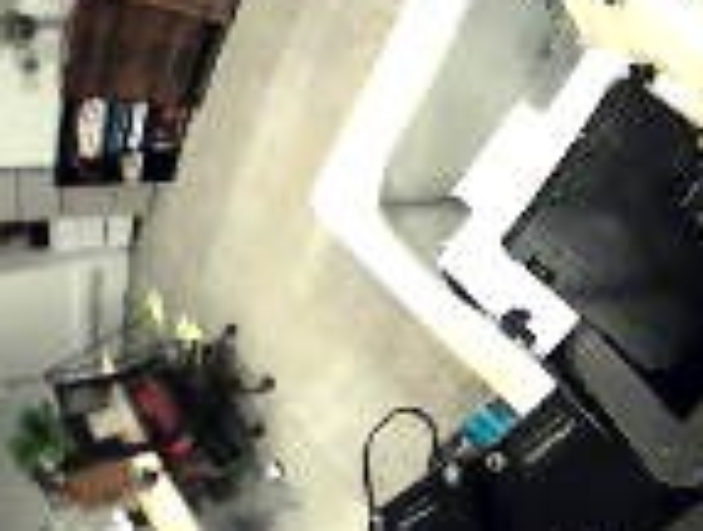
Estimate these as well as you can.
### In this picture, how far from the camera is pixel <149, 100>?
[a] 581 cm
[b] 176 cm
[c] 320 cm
[b]

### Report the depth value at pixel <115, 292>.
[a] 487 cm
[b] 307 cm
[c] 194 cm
[b]

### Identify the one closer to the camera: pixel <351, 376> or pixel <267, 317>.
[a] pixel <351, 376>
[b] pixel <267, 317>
[a]

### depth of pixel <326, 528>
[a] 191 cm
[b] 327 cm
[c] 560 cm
[a]

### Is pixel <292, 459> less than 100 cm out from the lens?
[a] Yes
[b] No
[b]

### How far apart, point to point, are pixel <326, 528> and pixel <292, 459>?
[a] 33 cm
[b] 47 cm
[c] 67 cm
[b]

